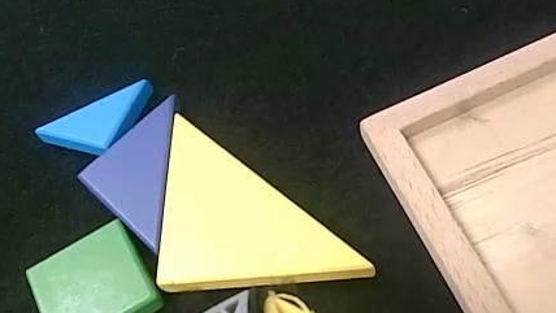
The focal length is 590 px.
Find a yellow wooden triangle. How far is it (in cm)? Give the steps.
Position in the image: (227, 225)
Edges: (201, 289), (277, 191)
Apparent span = √((277 − 201)² + (289 − 191)²) = 124 px
Actual span ≈ 3.8 cm
Distance = focal length × actual span ÷ apparent span = 590 × 3.8 ÷ 124 = 18.1 cm
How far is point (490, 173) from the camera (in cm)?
17.9
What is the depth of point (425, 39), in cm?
20.9
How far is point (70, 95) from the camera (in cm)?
23.3
